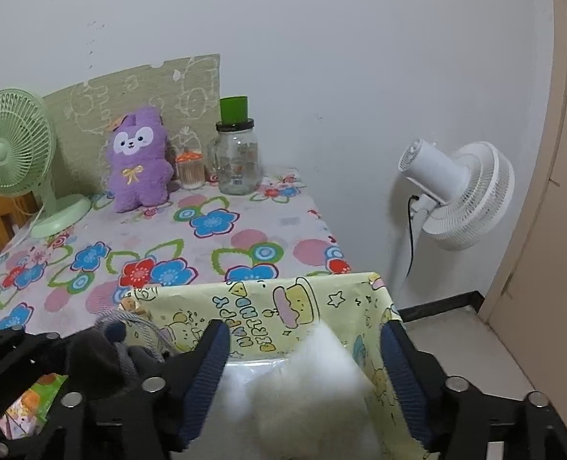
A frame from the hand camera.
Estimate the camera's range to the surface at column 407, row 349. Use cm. 8.5 centimetres.
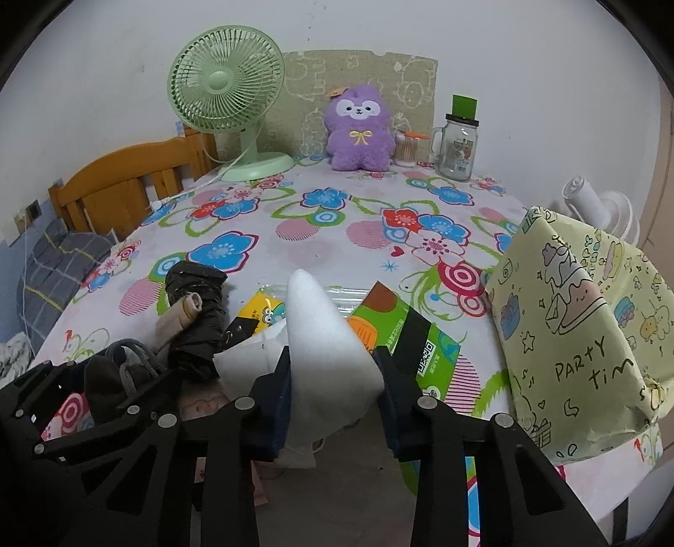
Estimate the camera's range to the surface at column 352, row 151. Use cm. 46.7 centimetres.
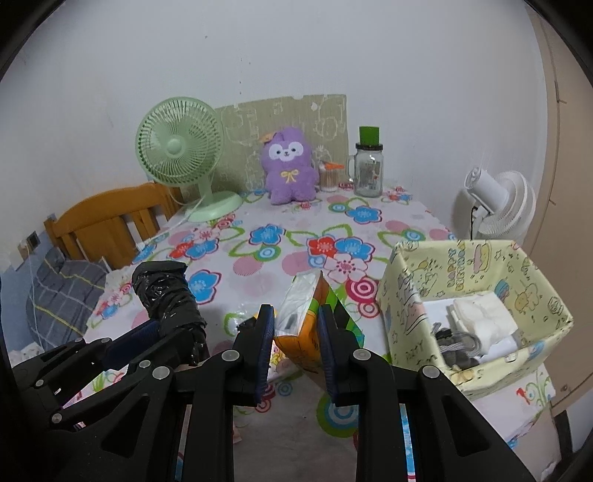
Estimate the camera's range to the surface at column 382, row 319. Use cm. 26.2 centimetres.
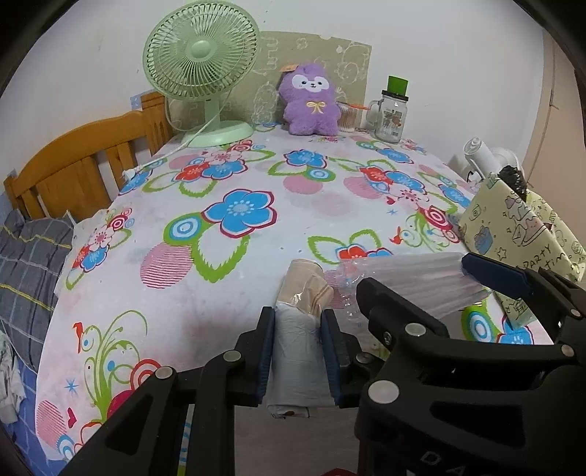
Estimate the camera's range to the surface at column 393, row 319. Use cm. 7.6 centimetres.
